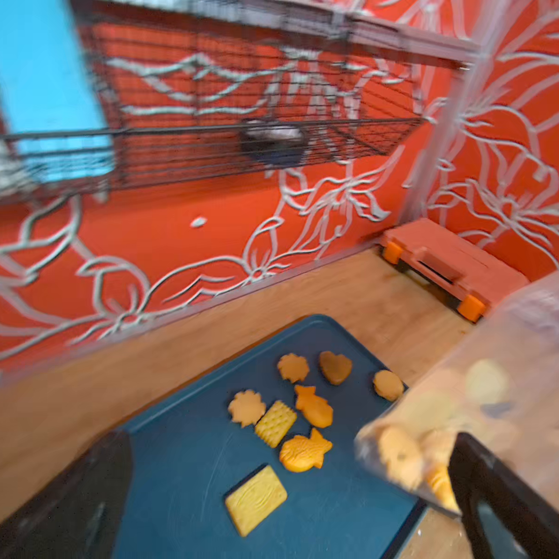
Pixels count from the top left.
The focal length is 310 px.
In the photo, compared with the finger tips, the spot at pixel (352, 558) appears lower.
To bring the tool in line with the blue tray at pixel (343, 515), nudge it right.
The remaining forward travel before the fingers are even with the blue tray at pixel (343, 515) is 12.1 centimetres.
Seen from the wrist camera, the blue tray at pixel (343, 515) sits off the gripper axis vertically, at 27.3 centimetres down.
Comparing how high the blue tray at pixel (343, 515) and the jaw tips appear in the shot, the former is lower.
